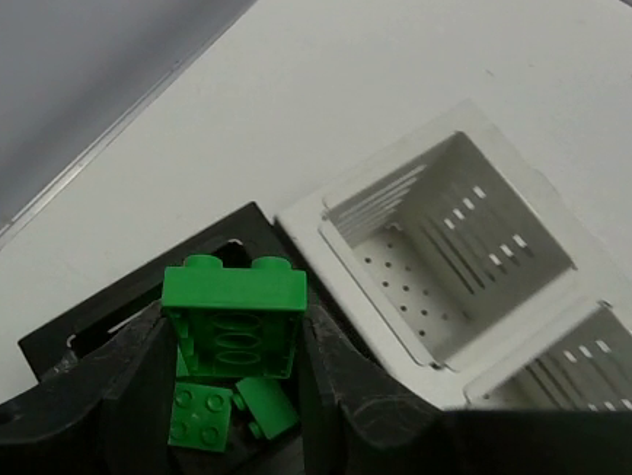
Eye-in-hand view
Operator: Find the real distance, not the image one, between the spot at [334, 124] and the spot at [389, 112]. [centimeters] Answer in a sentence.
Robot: That's roughly 4.1 centimetres.
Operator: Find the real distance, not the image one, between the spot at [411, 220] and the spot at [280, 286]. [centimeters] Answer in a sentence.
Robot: That's roughly 21.6 centimetres.
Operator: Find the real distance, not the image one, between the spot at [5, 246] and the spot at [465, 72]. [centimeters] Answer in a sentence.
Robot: That's roughly 34.2 centimetres.
